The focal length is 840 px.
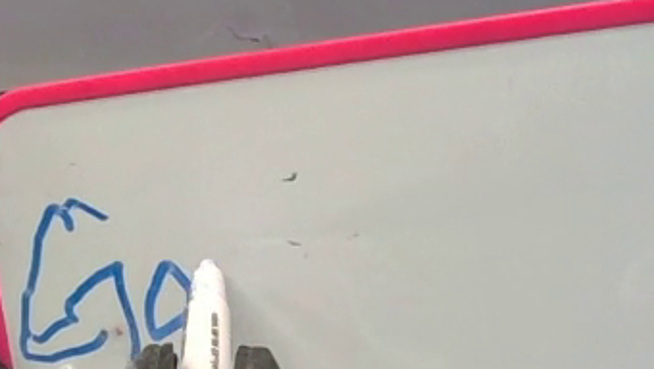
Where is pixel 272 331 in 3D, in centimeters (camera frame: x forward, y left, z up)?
(21.2, 1.4, -3.8)

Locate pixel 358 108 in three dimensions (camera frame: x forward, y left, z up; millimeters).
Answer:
(201, -7, 17)

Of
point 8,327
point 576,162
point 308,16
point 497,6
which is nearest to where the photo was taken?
point 576,162

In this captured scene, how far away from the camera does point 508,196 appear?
0.195 m

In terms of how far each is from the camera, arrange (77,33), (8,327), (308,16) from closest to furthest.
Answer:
(8,327), (308,16), (77,33)

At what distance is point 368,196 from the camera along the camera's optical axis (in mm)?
203

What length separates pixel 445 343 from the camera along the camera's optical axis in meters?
0.202

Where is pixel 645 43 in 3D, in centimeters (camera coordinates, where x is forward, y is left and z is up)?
(18.6, -6.7, 2.9)

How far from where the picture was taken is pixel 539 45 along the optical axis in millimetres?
191

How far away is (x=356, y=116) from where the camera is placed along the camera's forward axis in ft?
0.662

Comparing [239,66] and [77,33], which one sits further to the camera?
[77,33]

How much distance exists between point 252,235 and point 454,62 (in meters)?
0.064

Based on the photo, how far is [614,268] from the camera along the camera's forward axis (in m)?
0.192

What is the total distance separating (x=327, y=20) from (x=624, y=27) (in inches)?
18.00

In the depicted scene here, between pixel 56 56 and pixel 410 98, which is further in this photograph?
pixel 56 56

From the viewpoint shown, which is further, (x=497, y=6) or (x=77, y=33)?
(x=77, y=33)

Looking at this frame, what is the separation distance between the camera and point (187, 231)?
214mm

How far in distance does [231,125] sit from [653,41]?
9.6 cm

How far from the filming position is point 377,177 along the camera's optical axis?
20.2 centimetres

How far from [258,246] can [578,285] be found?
76 mm

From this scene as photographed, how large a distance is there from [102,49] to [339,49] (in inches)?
22.82

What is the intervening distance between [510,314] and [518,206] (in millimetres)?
25

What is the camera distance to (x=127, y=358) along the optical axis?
8.74 inches
